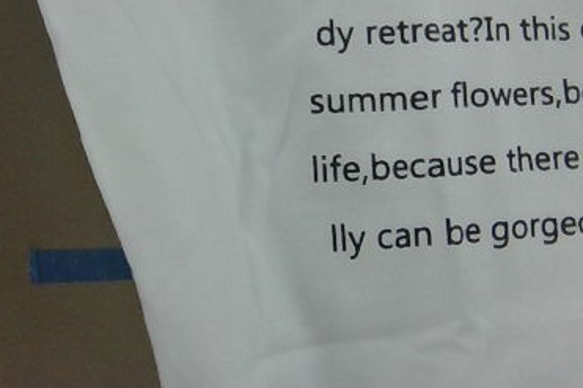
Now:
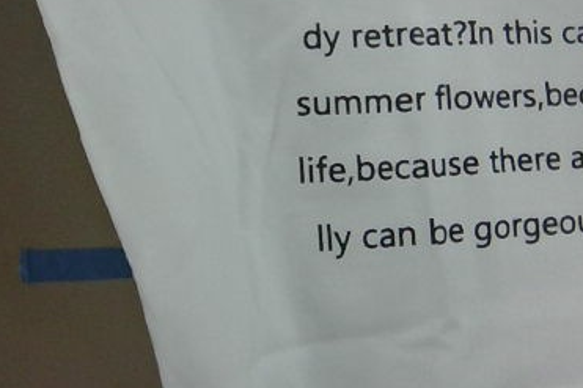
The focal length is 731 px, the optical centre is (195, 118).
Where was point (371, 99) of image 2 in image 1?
[386, 97]
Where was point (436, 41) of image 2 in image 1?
[451, 38]
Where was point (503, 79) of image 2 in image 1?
[520, 76]
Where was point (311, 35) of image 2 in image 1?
[325, 31]
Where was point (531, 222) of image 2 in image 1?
[550, 222]
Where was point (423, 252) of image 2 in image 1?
[439, 252]
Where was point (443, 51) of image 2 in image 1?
[459, 47]
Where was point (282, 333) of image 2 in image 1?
[295, 336]
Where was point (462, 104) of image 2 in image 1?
[479, 102]
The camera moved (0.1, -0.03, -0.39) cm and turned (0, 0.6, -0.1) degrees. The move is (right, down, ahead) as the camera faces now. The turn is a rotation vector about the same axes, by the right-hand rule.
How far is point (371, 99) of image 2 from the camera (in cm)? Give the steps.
In image 1: (386, 97)
Lens distortion: small
Corrected for the turn = (386, 97) rotated by (0, -0.6, 0.1) degrees = (378, 97)
Disparity in x = 378 - 371 = 7 px, too small to triangulate
Depth by eye ≈ 24.3 cm
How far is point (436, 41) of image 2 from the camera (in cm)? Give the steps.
In image 1: (451, 38)
Lens distortion: small
Corrected for the turn = (451, 38) rotated by (0, -0.6, 0.1) degrees = (443, 39)
Disparity in x = 443 - 436 = 7 px, too small to triangulate
Depth by eye ≈ 24.9 cm
